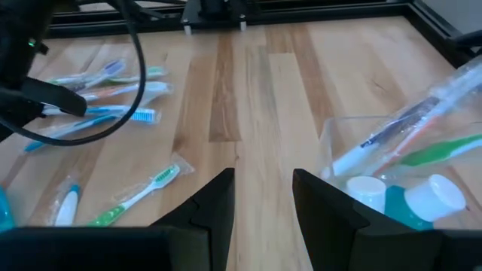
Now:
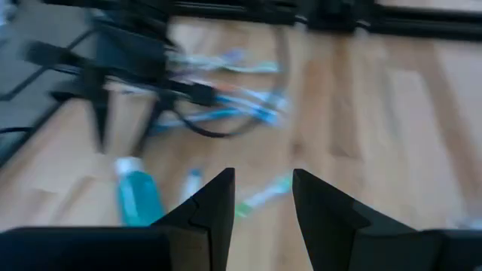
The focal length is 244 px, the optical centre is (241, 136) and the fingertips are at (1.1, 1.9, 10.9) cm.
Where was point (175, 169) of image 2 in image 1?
[51, 188]
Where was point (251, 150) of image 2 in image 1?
[132, 154]
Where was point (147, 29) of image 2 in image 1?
out of view
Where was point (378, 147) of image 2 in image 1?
[255, 125]
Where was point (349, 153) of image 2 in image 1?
[228, 136]
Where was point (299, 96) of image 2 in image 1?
[184, 93]
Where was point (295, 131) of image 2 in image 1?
[177, 127]
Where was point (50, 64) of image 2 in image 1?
out of view
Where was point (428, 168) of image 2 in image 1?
[298, 134]
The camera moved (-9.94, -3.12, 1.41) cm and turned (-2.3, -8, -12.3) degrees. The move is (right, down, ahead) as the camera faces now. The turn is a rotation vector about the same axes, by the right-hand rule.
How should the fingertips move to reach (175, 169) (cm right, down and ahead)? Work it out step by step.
Same point in image 1: (51, 188)
Lens distortion: small
Without the rotation = (51, 188) rotated by (2.3, 8, 12.3) degrees = (96, 139)
Parallax in x = 96 − 175 = -79 px
Pixels from centre = 96 − 241 = -145 px
Depth = (focal length × move right − pixels from centre × move ahead) / parallax = (244 × (-9.94) − (-145) × 1.41) / (-79) = (-2425.36 − (-204.45)) / (-79) = -2220.91 / (-79) = 28.1 cm
Right of the camera = (x − centre x) × depth / focal length = (175 − 241) × 28.1 / 244 = -7.6 cm
Down from the camera = (y − centre y) × depth / focal length = (169 − 136) × 28.1 / 244 = 3.8 cm
Offset = (right, down, depth) − fingertips = (-7.6, 3.8, 28.1) − (1.1, 1.9, 10.9) = (-8.7, 1.9, 17.2) cm
If I closed now, would that point be between the fingertips? no
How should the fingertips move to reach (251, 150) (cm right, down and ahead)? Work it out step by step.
Same point in image 1: (132, 154)
Lens distortion: small
Without the rotation = (132, 154) rotated by (2.3, 8, 12.3) degrees = (170, 125)
Parallax in x = 170 − 251 = -81 px
Pixels from centre = 170 − 241 = -71 px
Depth = (focal length × move right − pixels from centre × move ahead) / parallax = (244 × (-9.94) − (-71) × 1.41) / (-81) = (-2425.36 − (-100.11)) / (-81) = -2325.25 / (-81) = 28.7 cm
Right of the camera = (x − centre x) × depth / focal length = (251 − 241) × 28.7 / 244 = 1.2 cm
Down from the camera = (y − centre y) × depth / focal length = (150 − 136) × 28.7 / 244 = 1.6 cm
Offset = (right, down, depth) − fingertips = (1.2, 1.6, 28.7) − (1.1, 1.9, 10.9) = (0.1, -0.3, 17.8) cm
If I closed now, would that point be between the fingertips? no
